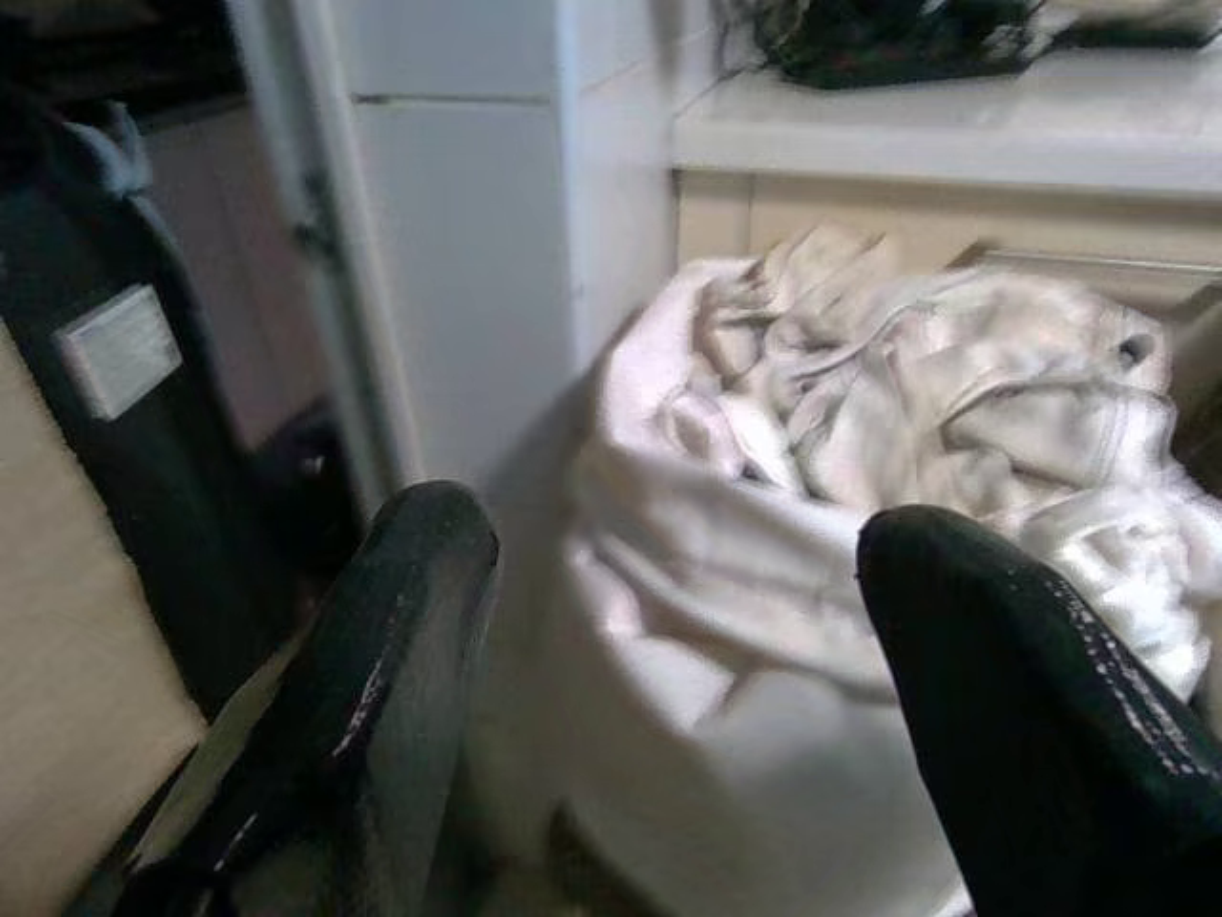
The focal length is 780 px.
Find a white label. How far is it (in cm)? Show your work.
Position in the image: (121, 352)
Edges: (99, 306), (144, 394)
Apparent size = √((144 − 99)² + (394 − 306)²) = 99 px
True size ≈ 5.0 cm
Depth = focal length × true size ÷ apparent size = 780 × 5.0 ÷ 99 = 39.4 cm
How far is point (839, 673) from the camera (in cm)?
35.4
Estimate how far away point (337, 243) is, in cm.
47.4
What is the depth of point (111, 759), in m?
0.404
